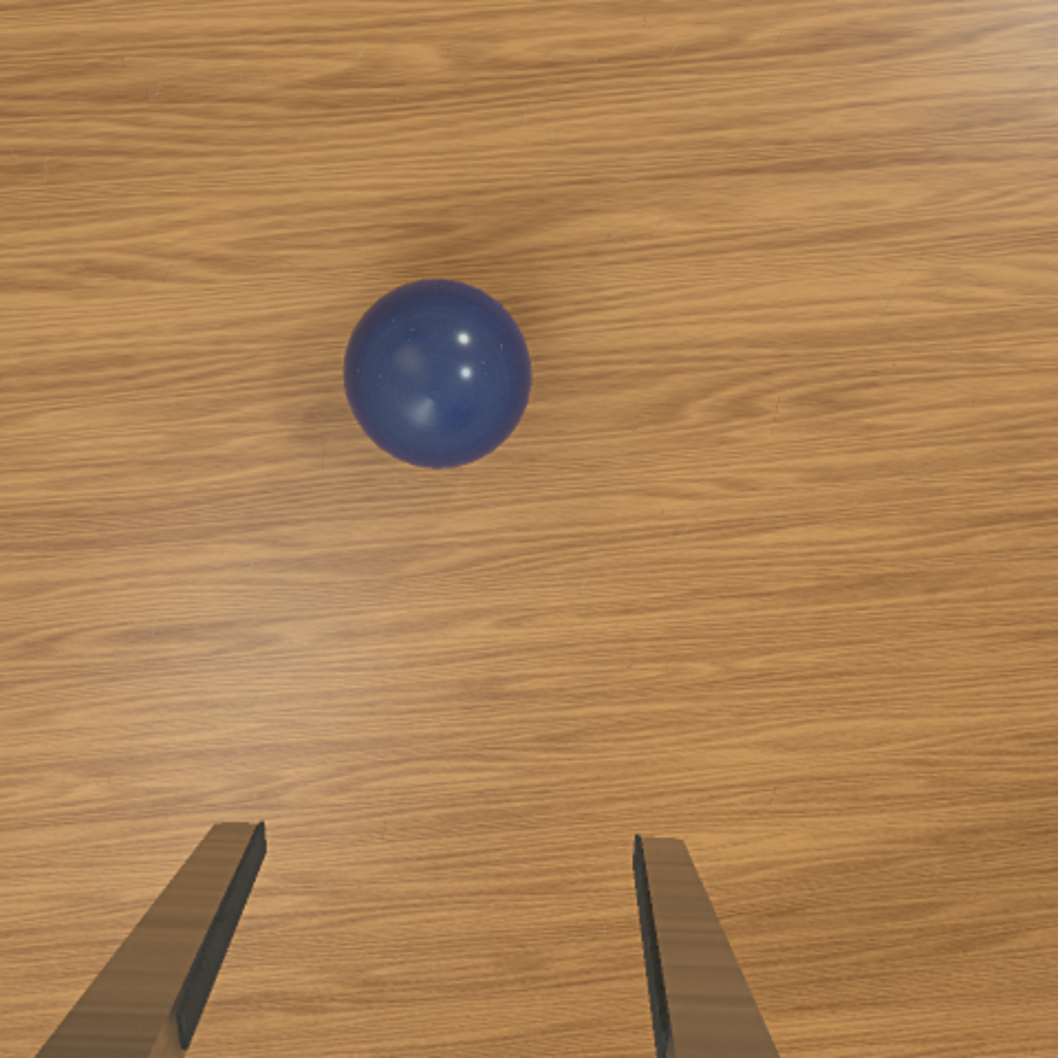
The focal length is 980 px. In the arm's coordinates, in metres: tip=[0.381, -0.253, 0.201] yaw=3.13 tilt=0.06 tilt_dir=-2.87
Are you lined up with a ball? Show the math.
Ball: at (437, 373)
Where the gripper would land: (469, 456)
Gap right in the image ≈ -0.011 m
Gap up in the image ≈ 0.031 m
Image right, in the arm's axes = (cos(yaw), sin(yaw)) = (cos(3.13), sin(3.13)) = (-1.000, 0.012)
Image up, in the arm's axes = (-sin(yaw), cos(yaw)) = (-0.012, -1.000)
Move = gap right × image right + gap up × image up = -0.011 × (-1.000, 0.012) + 0.031 × (-0.012, -1.000) = (0.011, -0.031) m
Target = tip + move = (0.381, -0.253) + (0.011, -0.031) = (0.392, -0.284) m
Distance to move = √(0.011² + (-0.031)²) = 0.033 m
Lined up (within 0.02 m)? 0.033 ≥ 0.02, so no
